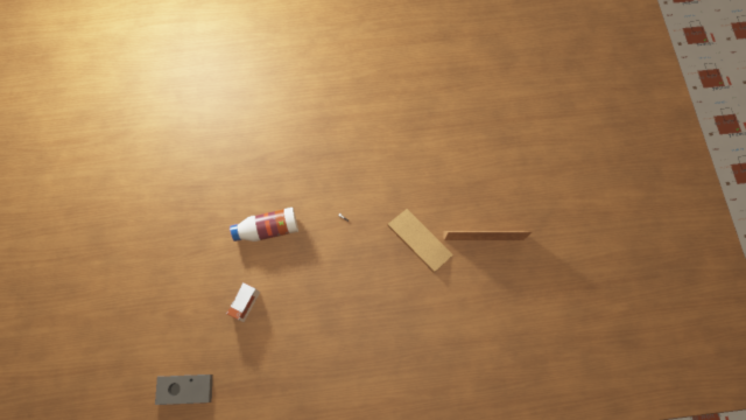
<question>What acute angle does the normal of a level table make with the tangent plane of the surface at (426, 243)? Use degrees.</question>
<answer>72°</answer>
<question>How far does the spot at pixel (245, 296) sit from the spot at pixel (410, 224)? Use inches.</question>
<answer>13 inches</answer>
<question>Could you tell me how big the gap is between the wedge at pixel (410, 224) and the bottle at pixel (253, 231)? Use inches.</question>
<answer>6 inches</answer>
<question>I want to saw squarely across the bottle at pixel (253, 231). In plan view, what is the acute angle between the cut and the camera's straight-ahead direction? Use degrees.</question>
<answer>13°</answer>
